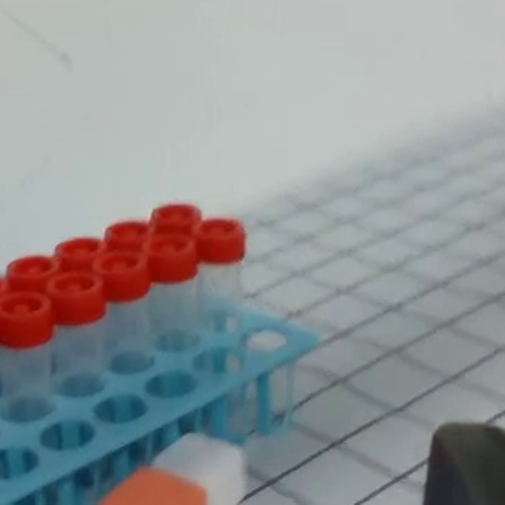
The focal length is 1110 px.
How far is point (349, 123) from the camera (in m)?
0.994
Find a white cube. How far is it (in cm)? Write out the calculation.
Pixel: (212, 463)
Endpoints: (180, 439), (238, 500)
Size in pixels = √((238 - 180)² + (500 - 439)²) = 84 px
Physical size ≈ 3.9 cm
Depth = focal length × physical size / size in pixels = 1110 × 3.9 / 84 = 51.5 cm
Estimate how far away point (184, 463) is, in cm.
52.4
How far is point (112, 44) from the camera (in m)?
0.792
